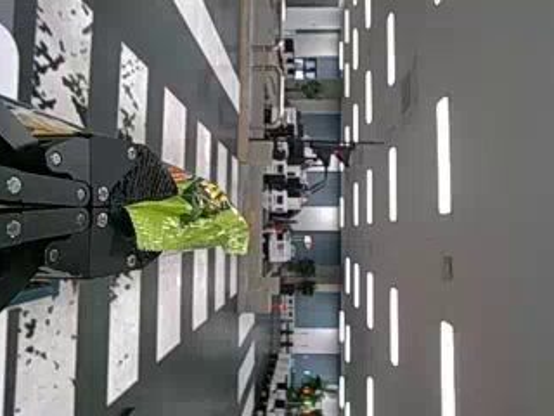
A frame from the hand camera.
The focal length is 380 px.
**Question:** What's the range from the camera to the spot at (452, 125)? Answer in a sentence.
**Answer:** I'd say 12.5 ft.

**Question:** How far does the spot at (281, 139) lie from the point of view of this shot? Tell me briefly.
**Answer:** 27.9 ft, roughly.

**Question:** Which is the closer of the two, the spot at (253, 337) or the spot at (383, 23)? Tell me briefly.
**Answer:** The spot at (383, 23), I think.

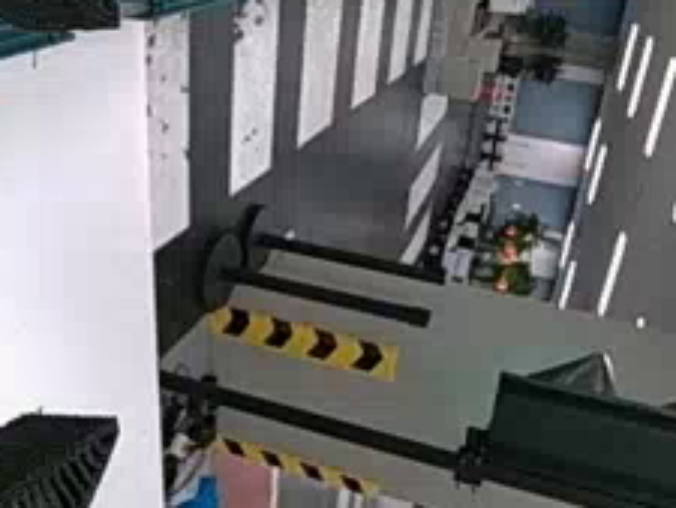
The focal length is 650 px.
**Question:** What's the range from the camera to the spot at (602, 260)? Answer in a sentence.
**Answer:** I'd say 30.6 ft.

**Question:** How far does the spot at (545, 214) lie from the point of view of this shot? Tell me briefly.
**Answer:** 47.5 ft, roughly.

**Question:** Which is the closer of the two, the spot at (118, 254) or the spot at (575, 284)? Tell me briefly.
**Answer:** The spot at (118, 254), I think.

